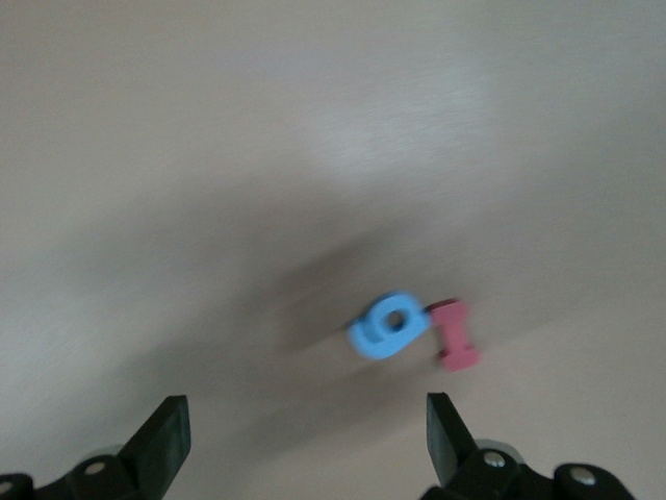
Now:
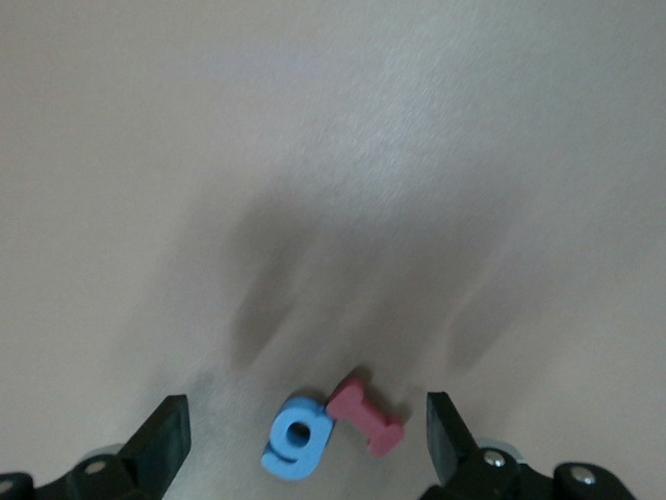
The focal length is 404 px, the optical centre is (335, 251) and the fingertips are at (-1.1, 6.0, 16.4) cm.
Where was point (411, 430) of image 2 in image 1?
[485, 361]
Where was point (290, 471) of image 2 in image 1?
[372, 347]
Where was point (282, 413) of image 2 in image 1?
[387, 299]
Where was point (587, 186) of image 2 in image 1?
out of view
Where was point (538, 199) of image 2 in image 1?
out of view
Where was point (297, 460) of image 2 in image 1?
[382, 341]
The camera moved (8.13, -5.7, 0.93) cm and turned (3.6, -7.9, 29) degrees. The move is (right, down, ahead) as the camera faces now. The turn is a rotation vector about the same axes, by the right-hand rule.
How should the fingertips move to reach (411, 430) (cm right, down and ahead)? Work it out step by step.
Same point in image 1: (485, 361)
Lens distortion: small
Corrected for the turn = (485, 361) rotated by (-3.6, 7.9, -29) degrees = (598, 287)
Disparity in x = 598 - 411 = 187 px
Pixels from centre = 598 - 335 = 263 px
Depth = (focal length × move right - pixels from centre × move ahead) / disparity = (404 × 8.13 - 263 × 0.93) / 187 = (3284.52 - 244.59) / 187 = 3039.93 / 187 = 16.3 cm
Right of the camera = (x - centre x) × depth / focal length = (411 - 335) × 16.3 / 404 = 3.1 cm
Down from the camera = (y - centre y) × depth / focal length = (430 - 251) × 16.3 / 404 = 7.2 cm
Offset = (right, down, depth) - fingertips = (3.1, 7.2, 16.3) - (-1.1, 6.0, 16.4) = (4.2, 1.2, -0.1) cm
Between the fingers? maybe
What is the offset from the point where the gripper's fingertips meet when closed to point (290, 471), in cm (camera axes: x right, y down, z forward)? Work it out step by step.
Same point in image 1: (372, 347)
Lens distortion: small
Corrected for the turn = (372, 347) rotated by (-3.6, 7.9, -29) degrees = (479, 331)
Disparity in x = 479 - 290 = 189 px
Pixels from centre = 479 - 335 = 144 px
Depth = (focal length × move right - pixels from centre × move ahead) / disparity = (404 × 8.13 - 144 × 0.93) / 189 = (3284.52 - 133.92) / 189 = 3150.6 / 189 = 16.7 cm
Right of the camera = (x - centre x) × depth / focal length = (290 - 335) × 16.7 / 404 = -1.9 cm
Down from the camera = (y - centre y) × depth / focal length = (471 - 251) × 16.7 / 404 = 9.1 cm
Offset = (right, down, depth) - fingertips = (-1.9, 9.1, 16.7) - (-1.1, 6.0, 16.4) = (-0.8, 3.1, 0.3) cm
Between the fingers? no
